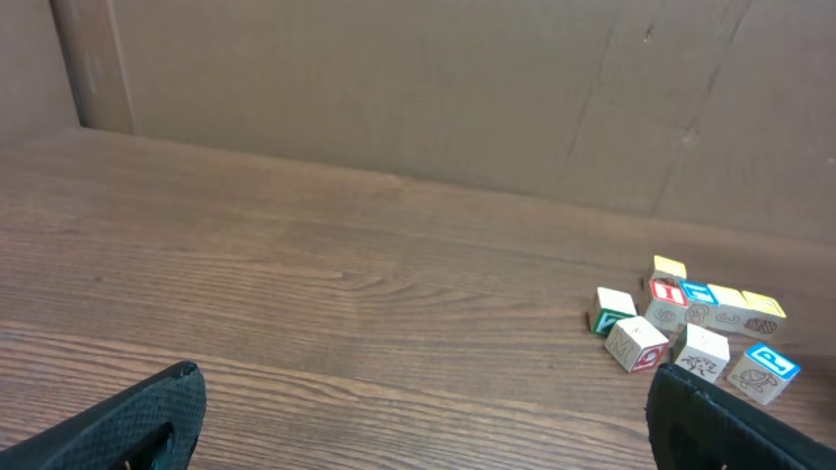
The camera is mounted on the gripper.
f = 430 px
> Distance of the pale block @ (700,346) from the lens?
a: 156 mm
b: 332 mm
b
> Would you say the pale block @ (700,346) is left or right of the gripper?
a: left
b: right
b
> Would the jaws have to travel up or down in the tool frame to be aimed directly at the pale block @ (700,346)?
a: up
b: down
b
